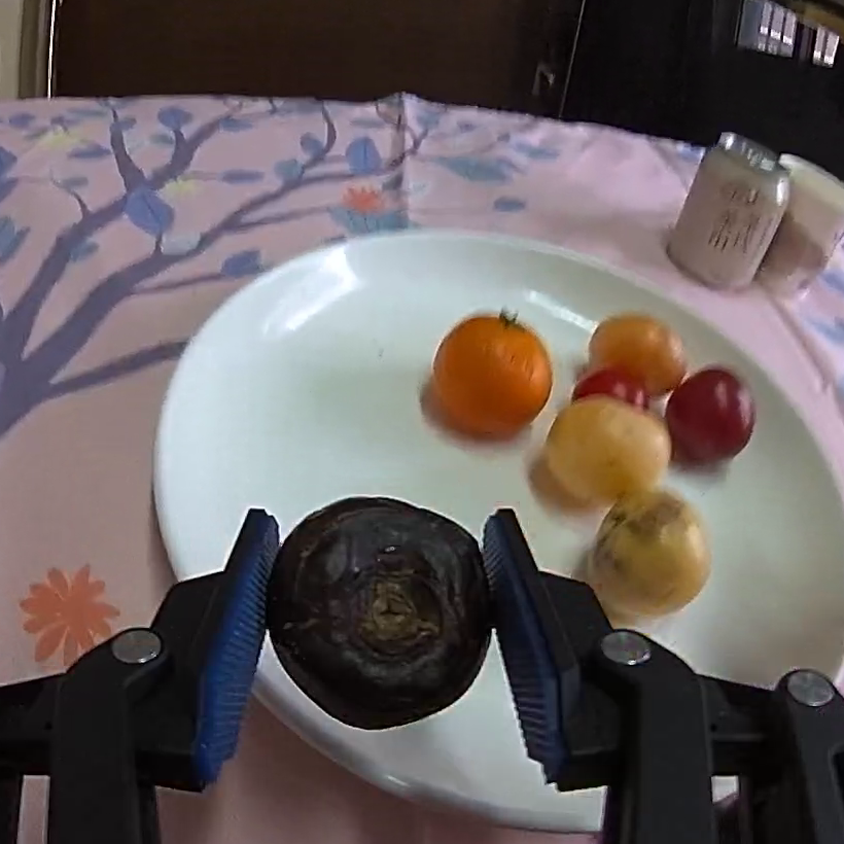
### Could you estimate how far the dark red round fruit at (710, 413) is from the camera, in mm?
Approximately 223 mm.

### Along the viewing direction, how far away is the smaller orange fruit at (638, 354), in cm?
Maybe 24.1 cm.

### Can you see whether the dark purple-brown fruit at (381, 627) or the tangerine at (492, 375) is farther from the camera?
The tangerine is more distant.

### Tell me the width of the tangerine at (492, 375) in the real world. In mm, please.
Maybe 44 mm.

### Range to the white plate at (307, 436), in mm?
225 mm, roughly.

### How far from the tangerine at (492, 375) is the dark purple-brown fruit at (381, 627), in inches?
I'd say 5.3 in.

